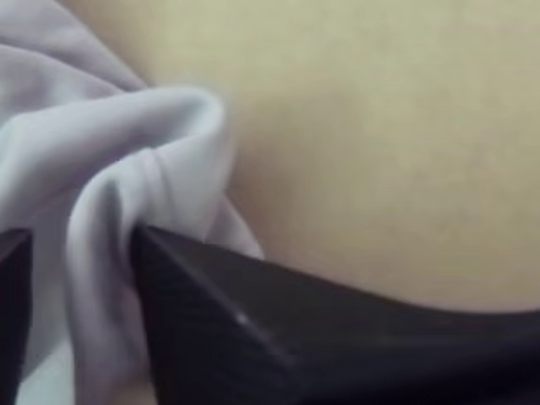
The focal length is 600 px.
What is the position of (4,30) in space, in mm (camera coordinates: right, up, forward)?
(-67, 43, 135)

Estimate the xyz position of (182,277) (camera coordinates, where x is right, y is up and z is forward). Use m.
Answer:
(-0.011, -0.010, 0.079)

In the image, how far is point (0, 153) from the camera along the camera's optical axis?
12.8 centimetres

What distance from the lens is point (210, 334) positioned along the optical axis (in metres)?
0.068

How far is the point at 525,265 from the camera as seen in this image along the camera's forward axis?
0.463ft

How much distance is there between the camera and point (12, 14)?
13.6 cm

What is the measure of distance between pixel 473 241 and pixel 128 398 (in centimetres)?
8.9

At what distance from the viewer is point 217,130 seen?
0.404ft

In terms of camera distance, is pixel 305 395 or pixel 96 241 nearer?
pixel 305 395

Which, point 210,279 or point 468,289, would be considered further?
point 468,289

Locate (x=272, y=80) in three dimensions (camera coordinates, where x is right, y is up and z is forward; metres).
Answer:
(0.001, 0.033, 0.164)

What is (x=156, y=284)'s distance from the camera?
91 mm

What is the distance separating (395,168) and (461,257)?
29mm

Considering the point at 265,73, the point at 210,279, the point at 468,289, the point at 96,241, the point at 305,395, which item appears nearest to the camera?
the point at 305,395

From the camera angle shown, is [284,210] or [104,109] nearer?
[104,109]

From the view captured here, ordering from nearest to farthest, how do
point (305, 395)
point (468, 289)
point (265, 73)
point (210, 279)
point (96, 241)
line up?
1. point (305, 395)
2. point (210, 279)
3. point (96, 241)
4. point (468, 289)
5. point (265, 73)

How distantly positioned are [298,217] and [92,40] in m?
0.071

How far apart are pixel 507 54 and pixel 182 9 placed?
100 millimetres

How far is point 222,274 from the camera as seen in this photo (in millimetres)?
75

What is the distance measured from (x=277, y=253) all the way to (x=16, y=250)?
0.255ft

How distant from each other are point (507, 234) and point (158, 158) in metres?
0.090

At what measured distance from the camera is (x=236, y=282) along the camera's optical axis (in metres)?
0.071

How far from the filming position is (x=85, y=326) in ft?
0.364
